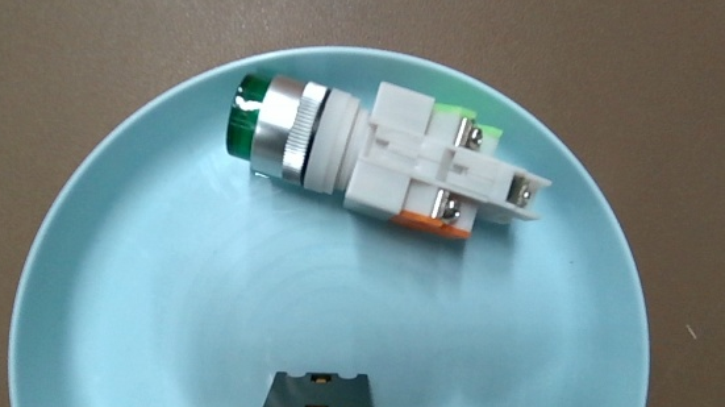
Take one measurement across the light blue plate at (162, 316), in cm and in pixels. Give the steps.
Actual size ≈ 17.9 cm
Edge pixels: (22, 274), (643, 301)
Size in the image = √((643 − 22)² + (301 − 274)²) = 622 px
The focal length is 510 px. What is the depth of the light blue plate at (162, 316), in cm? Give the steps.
Distance from the camera = focal length × actual size ÷ size in the image = 510 × 17.9 ÷ 622 = 14.7 cm
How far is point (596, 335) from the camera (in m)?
0.16
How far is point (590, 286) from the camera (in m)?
0.16
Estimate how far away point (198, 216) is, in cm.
15.8
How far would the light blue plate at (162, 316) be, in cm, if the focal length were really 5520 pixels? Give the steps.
Distance from the camera = focal length × actual size ÷ size in the image = 5520 × 17.9 ÷ 622 = 158.9 cm
